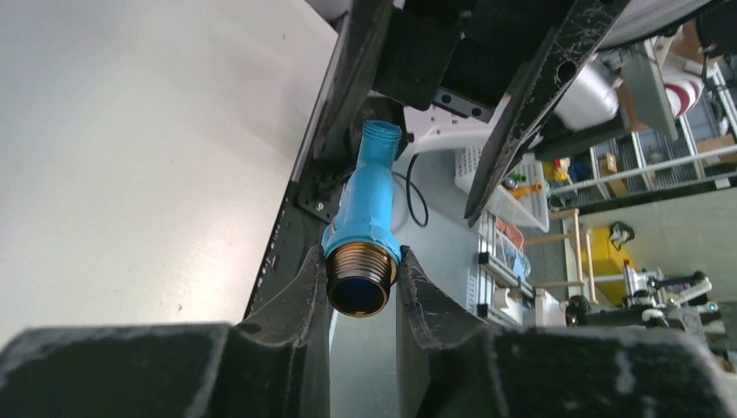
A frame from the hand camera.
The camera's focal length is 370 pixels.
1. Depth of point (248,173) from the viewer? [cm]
Roughly 46.9 centimetres from the viewpoint.
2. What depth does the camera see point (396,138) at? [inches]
Maybe 7.3 inches.
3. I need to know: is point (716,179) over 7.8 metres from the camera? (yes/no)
no
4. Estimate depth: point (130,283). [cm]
Approximately 35.1 centimetres.
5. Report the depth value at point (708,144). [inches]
132.7 inches from the camera.
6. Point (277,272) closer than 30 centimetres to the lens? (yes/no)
no
